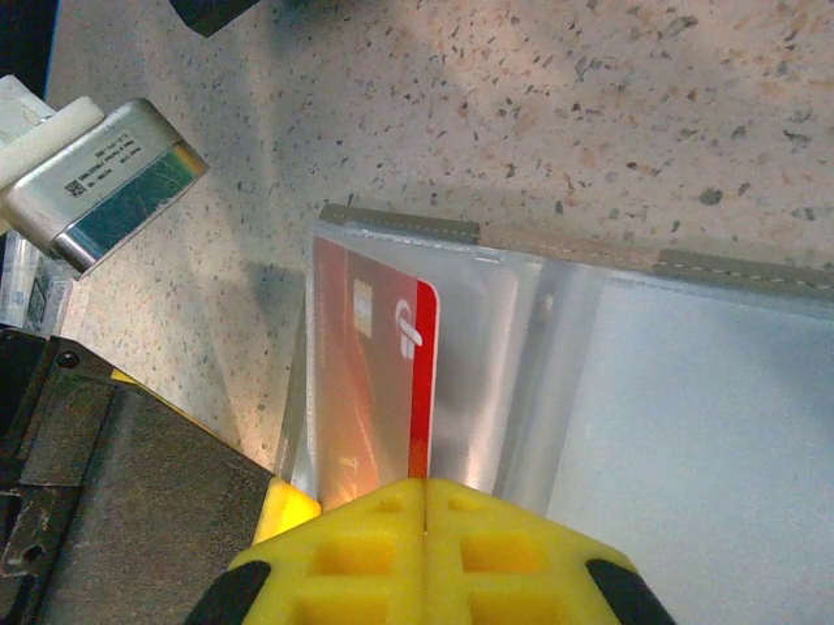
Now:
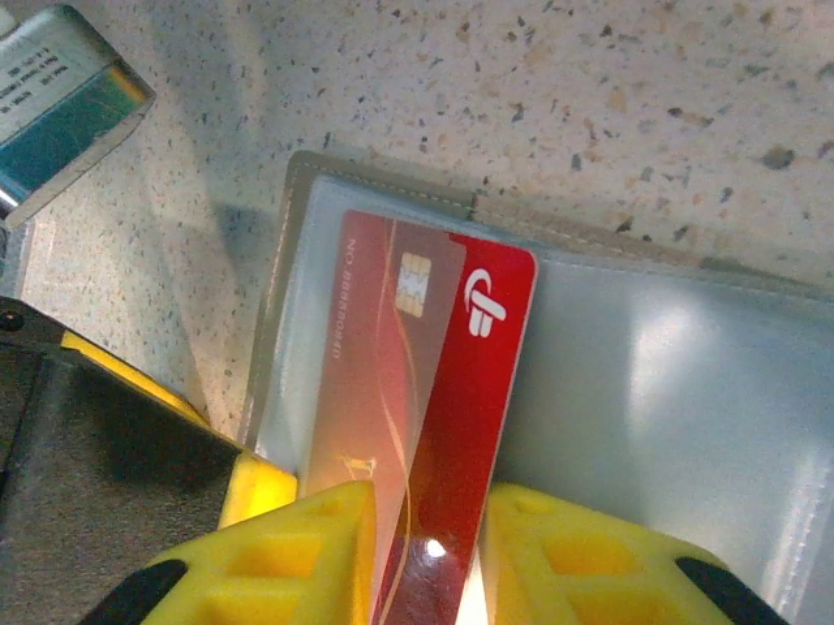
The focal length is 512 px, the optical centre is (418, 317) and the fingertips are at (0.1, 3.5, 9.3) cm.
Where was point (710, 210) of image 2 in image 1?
[664, 238]
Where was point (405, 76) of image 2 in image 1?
[417, 145]
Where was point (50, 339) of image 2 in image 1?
[104, 376]
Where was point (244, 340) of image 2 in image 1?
[276, 376]
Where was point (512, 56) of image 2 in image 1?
[503, 127]
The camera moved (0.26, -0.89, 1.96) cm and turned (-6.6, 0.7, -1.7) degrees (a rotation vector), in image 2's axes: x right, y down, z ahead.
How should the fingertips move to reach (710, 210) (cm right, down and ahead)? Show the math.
In image 1: (664, 238)
Lens distortion: small
Corrected for the turn = (664, 238) rotated by (6.6, -0.7, 1.7) degrees = (665, 184)
Disparity in x = 665 - 710 = -45 px
Pixels from centre = 665 - 418 = 247 px
Depth = (focal length × move right - pixels from centre × move ahead) / disparity = (512 × 0.26 - 247 × 1.96) / (-45) = (133.12 - 484.12) / (-45) = -351 / (-45) = 7.8 cm
Right of the camera = (x - centre x) × depth / focal length = (710 - 418) × 7.8 / 512 = 4.4 cm
Down from the camera = (y - centre y) × depth / focal length = (210 - 317) × 7.8 / 512 = -1.6 cm
From the fingertips = (right, down, depth) - fingertips = (4.4, -1.6, 7.8) - (0.1, 3.5, 9.3) = (4.3, -5.1, -1.5) cm
If I closed now, would that point be between the fingertips? no
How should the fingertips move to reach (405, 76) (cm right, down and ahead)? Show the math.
In image 1: (417, 145)
Lens distortion: small
Corrected for the turn = (417, 145) rotated by (6.6, -0.7, 1.7) degrees = (417, 76)
Disparity in x = 417 - 405 = 12 px
Pixels from centre = 417 - 418 = -1 px
Depth = (focal length × move right - pixels from centre × move ahead) / disparity = (512 × 0.26 - (-1) × 1.96) / 12 = (133.12 - (-1.96)) / 12 = 135.08 / 12 = 11.3 cm
Right of the camera = (x - centre x) × depth / focal length = (405 - 418) × 11.3 / 512 = -0.3 cm
Down from the camera = (y - centre y) × depth / focal length = (76 - 317) × 11.3 / 512 = -5.3 cm
From the fingertips = (right, down, depth) - fingertips = (-0.3, -5.3, 11.3) - (0.1, 3.5, 9.3) = (-0.4, -8.8, 2.0) cm
If I closed now, would that point be between the fingertips? no
